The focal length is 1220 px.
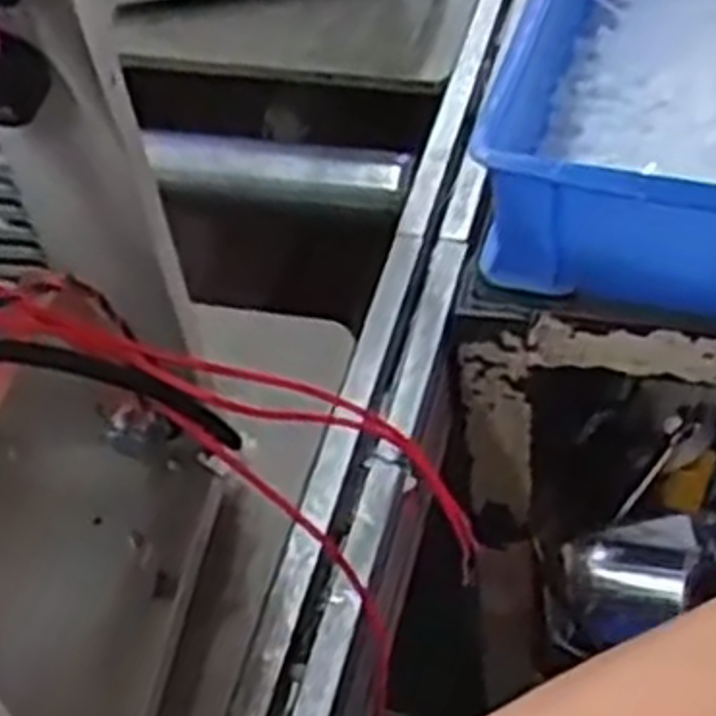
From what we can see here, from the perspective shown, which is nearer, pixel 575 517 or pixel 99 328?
pixel 99 328

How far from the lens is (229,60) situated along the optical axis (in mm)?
793

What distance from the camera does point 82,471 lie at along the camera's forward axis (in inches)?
21.49

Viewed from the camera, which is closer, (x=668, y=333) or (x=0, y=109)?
(x=0, y=109)

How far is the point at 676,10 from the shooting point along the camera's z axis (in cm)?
73.5

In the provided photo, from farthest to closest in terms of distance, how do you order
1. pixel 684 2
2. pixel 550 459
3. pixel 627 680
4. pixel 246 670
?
pixel 550 459, pixel 684 2, pixel 246 670, pixel 627 680

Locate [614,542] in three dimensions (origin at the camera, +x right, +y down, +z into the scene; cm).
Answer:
(18.2, 13.1, 84.7)

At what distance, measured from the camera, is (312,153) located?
740 millimetres

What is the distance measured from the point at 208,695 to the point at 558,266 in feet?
0.846

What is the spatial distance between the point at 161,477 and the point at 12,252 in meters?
0.125

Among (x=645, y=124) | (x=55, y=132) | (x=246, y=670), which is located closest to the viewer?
(x=55, y=132)

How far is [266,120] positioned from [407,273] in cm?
55.9

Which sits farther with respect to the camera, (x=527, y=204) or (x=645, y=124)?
(x=645, y=124)

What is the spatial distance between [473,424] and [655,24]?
26.3 cm

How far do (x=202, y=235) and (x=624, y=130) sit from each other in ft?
1.031

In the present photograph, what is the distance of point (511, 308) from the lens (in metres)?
0.600

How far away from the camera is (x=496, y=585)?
0.829 metres

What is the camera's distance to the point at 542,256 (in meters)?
0.583

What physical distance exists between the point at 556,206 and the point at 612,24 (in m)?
0.202

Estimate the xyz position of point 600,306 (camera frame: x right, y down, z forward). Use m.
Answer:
(0.119, -0.025, 0.593)

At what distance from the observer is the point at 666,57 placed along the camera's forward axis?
67.9 centimetres

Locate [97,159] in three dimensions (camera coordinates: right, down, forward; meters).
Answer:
(-0.090, -0.069, 0.437)

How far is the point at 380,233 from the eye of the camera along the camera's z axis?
77.7cm
